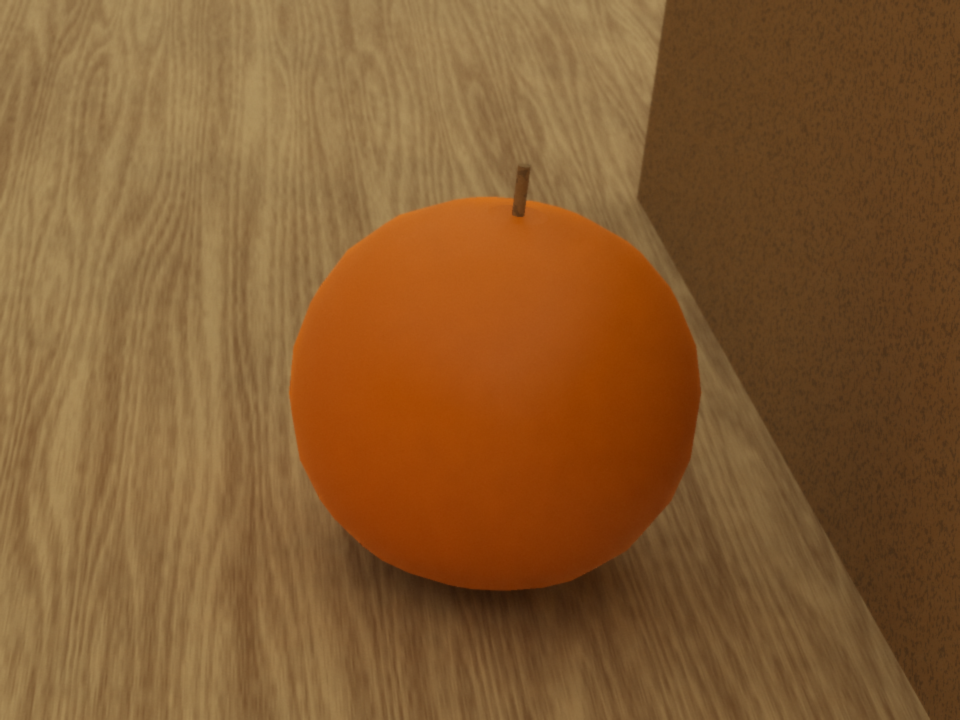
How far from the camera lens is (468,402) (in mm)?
480

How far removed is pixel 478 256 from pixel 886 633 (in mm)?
116

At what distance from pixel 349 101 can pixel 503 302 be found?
362 millimetres

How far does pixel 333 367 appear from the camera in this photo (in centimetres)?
49.4

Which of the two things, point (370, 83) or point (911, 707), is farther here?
point (370, 83)

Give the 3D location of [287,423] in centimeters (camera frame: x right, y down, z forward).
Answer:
(-4.4, 1.4, 58.9)

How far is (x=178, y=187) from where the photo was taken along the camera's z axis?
2.411 feet

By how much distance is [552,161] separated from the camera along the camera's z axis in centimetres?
80.0

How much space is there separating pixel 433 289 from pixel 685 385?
0.054 metres

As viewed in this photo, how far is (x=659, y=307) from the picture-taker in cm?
50.1

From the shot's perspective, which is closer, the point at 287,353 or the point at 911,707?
the point at 911,707

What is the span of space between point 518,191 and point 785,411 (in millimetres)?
128

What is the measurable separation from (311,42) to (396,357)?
0.428 meters

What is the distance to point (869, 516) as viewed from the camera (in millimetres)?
538

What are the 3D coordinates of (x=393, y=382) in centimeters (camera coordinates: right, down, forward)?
(-1.6, 0.4, 48.4)

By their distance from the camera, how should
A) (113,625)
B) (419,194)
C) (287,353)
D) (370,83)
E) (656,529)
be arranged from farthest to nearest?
(370,83) → (419,194) → (287,353) → (656,529) → (113,625)

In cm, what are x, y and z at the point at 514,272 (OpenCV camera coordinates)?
(0.7, -1.6, 48.8)

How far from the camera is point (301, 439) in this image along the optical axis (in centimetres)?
50.9

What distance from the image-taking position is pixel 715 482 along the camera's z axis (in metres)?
0.586

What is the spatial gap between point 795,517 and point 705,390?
7.1 cm

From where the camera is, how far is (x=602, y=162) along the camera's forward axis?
0.805 m

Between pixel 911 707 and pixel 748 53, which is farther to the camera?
pixel 748 53

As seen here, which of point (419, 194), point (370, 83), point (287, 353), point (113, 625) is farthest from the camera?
point (370, 83)
